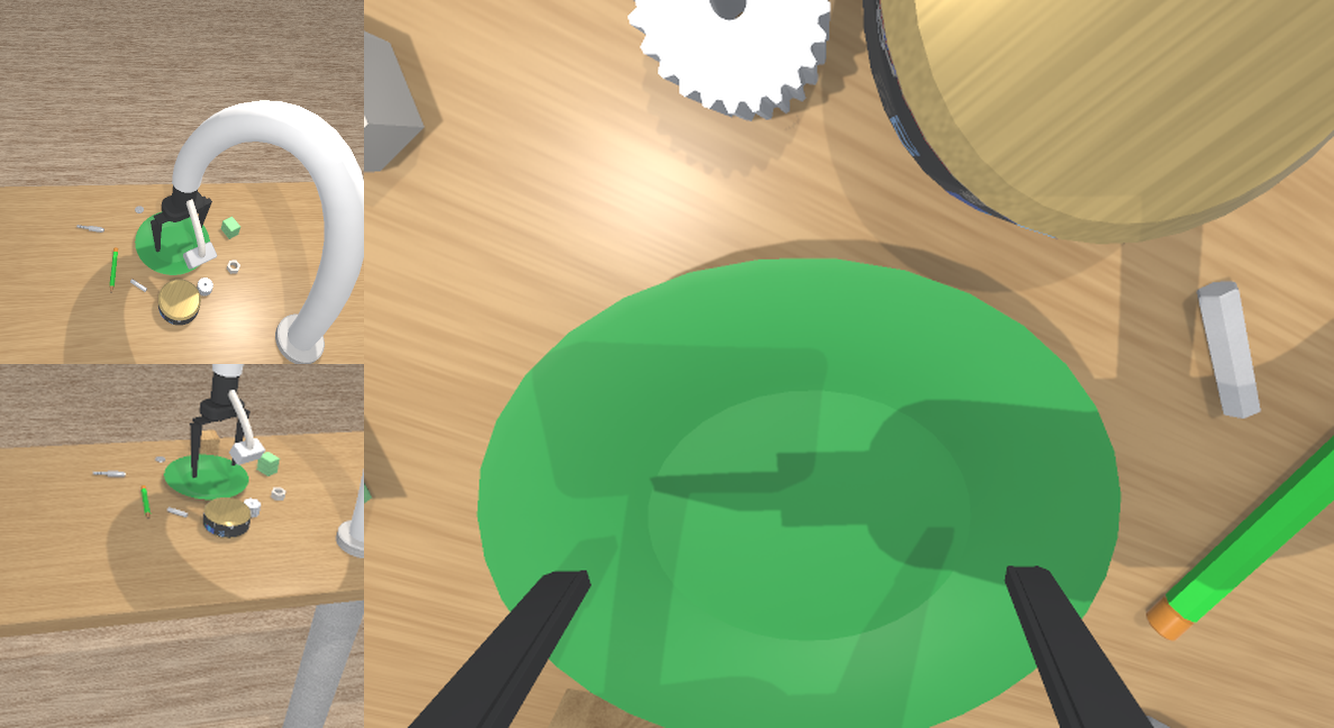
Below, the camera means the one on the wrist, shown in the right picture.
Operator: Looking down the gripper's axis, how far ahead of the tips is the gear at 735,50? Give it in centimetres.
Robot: 1.7 centimetres
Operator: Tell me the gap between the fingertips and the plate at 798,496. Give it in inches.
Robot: 1.4 inches
